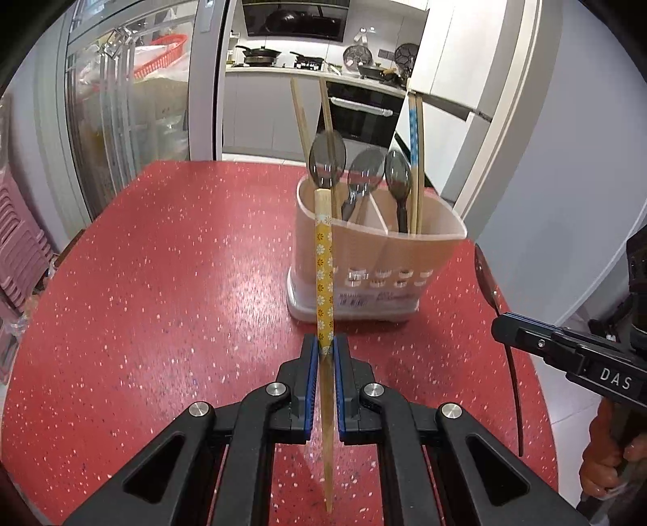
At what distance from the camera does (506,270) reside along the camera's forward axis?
0.61 meters

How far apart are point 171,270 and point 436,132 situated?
0.85 metres

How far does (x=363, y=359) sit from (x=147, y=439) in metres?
0.23

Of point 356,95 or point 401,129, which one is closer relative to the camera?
point 401,129

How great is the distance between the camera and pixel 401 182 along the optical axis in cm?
22.8

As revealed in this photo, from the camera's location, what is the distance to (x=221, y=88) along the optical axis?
0.43 meters

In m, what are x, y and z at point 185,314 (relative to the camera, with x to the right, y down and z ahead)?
(-0.156, 0.042, 0.242)

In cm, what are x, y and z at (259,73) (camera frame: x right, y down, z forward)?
(-50.4, -151.6, 135.4)

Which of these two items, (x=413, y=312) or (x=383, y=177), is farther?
(x=413, y=312)

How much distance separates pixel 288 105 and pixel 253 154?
0.53m

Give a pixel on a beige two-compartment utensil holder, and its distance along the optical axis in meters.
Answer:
[380, 259], 0.204 meters

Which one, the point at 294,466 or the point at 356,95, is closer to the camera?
the point at 294,466

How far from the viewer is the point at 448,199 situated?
63.5 centimetres

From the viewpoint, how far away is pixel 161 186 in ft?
1.36

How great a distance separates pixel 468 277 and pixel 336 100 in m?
1.70

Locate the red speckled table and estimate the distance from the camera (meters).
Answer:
[162, 283], 0.262 meters

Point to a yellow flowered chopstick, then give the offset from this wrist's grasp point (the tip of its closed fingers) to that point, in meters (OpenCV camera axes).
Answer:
[324,263], offset (-0.001, -0.041, -0.010)

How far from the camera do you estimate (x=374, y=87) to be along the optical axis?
140.6cm

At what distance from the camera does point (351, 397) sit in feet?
0.26

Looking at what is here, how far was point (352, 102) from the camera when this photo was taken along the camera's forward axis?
58.56 inches

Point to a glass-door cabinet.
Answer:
(121, 101)

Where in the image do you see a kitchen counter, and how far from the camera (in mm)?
(303, 73), 1360 mm
